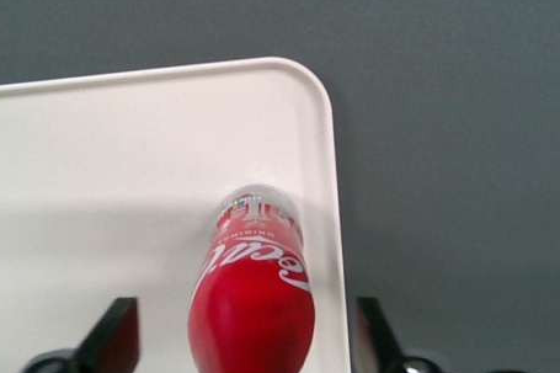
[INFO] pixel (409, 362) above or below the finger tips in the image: below
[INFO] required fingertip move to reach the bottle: right 0.004 m, then up 0.005 m, then back 0.002 m
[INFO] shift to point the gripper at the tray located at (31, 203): left 0.135 m, then up 0.005 m
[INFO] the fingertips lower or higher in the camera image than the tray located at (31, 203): lower
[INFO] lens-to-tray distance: 0.285 m
